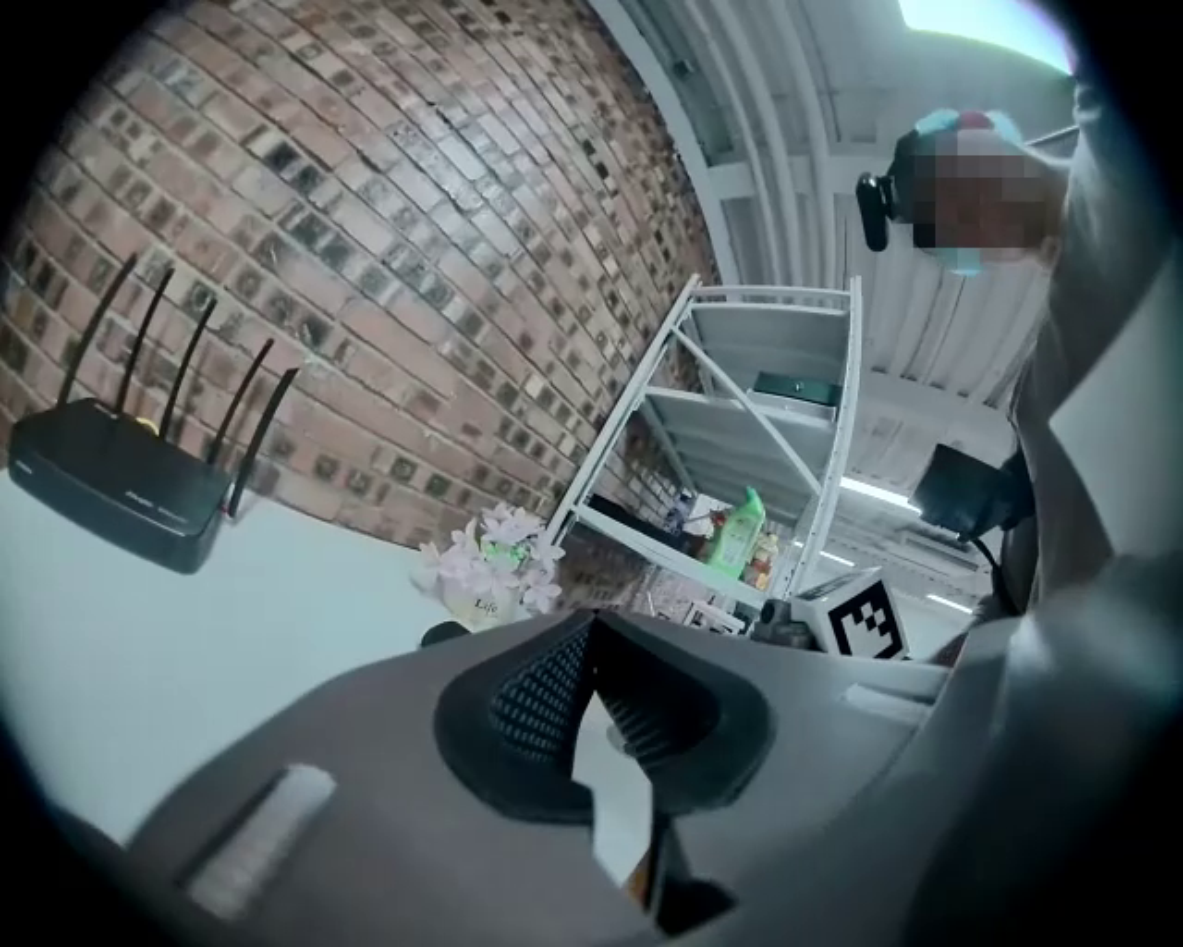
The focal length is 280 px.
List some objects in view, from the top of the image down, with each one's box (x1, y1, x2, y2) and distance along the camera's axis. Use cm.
1. white metal shelf: [688, 301, 850, 388], 92.5 cm
2. dark green box: [752, 372, 843, 409], 61.9 cm
3. white metal shelf: [645, 387, 837, 501], 92.6 cm
4. green spray bottle: [706, 486, 765, 579], 61.9 cm
5. white flower bouquet: [414, 503, 564, 631], 37.4 cm
6. white metal shelf: [575, 505, 765, 609], 59.3 cm

